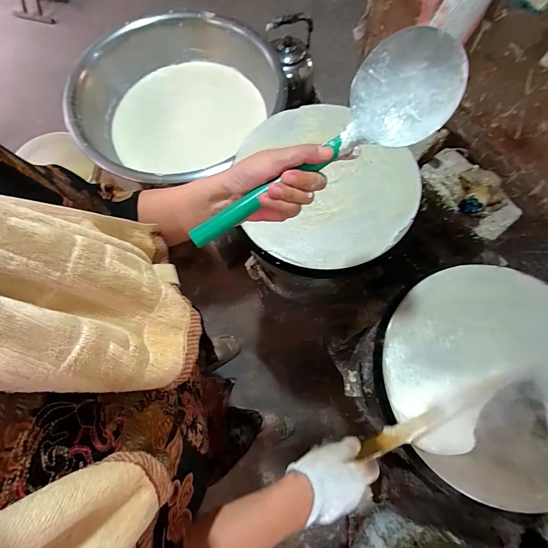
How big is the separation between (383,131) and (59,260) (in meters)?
0.326

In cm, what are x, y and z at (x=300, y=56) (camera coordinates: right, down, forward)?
(11.1, -91.1, 127.7)

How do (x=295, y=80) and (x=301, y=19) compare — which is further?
(x=295, y=80)

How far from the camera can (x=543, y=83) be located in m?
0.619

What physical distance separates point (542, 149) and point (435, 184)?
0.235m

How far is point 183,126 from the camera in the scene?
1.297 m

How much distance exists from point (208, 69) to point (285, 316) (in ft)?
3.473

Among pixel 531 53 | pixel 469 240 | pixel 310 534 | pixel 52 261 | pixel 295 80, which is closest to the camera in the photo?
pixel 52 261

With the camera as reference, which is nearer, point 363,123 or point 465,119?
point 363,123

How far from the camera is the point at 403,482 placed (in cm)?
80.1

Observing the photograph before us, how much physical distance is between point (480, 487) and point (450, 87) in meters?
0.550

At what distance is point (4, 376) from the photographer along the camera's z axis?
0.146m

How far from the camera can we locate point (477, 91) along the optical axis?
736 millimetres

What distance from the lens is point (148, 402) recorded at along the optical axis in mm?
265

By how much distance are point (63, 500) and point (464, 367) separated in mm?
559

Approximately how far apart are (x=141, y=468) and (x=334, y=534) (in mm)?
1260

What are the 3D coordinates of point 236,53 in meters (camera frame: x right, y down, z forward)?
(-0.140, -0.819, 1.133)

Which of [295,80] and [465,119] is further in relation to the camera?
[295,80]

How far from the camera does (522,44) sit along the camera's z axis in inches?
23.81

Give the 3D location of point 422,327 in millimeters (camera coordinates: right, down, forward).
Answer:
(261, 93, 538)

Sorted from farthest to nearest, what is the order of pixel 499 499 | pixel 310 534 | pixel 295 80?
pixel 295 80 > pixel 310 534 > pixel 499 499

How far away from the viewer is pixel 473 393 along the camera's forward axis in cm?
49.2

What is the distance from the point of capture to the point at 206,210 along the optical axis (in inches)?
13.48
